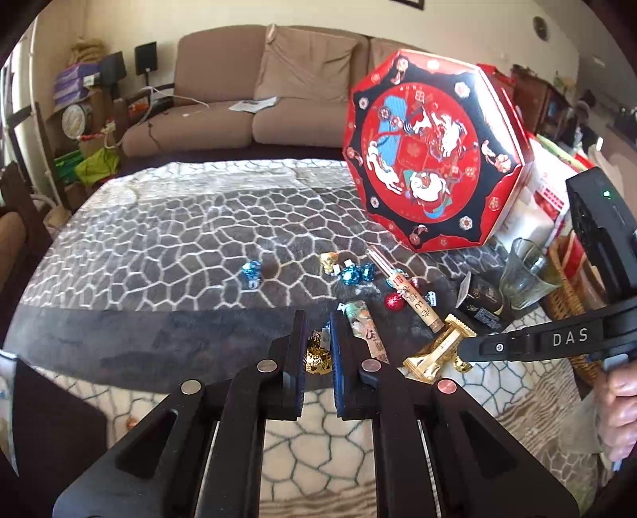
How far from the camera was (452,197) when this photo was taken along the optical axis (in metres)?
0.243

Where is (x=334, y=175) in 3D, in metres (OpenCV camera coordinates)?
(0.035, -0.162, 0.470)

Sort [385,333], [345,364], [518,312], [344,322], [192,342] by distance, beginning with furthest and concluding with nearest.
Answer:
[518,312] > [385,333] > [192,342] > [344,322] > [345,364]

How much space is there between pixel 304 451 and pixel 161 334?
0.173 meters

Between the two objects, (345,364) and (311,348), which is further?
(311,348)

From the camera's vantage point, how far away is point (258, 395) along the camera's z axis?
0.065 meters

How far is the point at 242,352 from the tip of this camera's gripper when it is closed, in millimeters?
113

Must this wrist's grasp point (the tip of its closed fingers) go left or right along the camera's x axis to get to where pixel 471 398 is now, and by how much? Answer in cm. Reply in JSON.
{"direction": "right", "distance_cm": 4.9}

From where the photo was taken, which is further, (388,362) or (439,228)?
(439,228)

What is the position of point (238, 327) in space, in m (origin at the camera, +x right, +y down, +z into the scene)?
(-0.076, 0.069, 0.223)

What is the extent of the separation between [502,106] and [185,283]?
1.264ft

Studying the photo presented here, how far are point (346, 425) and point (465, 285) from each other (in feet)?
0.694

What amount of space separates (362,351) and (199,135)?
39.46 inches

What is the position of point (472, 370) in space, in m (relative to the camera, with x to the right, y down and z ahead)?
(0.164, 0.120, 0.200)

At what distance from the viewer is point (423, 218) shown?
0.291m

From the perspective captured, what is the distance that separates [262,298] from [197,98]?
1.414 metres

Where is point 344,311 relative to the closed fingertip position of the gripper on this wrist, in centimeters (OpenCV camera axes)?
(2.9, 2.1, 11.4)

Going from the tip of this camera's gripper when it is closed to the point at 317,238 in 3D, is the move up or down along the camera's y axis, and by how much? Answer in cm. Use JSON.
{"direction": "up", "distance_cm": 5.9}

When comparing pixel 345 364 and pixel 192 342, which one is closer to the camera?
pixel 345 364

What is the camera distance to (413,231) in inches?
12.31

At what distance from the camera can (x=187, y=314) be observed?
0.735ft

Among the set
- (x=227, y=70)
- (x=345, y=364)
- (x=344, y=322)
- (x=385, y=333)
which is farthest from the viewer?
(x=227, y=70)

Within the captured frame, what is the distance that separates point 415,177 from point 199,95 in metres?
1.401

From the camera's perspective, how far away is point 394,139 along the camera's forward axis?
276 millimetres

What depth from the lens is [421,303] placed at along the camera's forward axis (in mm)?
241

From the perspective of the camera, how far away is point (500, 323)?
222 millimetres

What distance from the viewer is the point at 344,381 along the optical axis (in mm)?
73
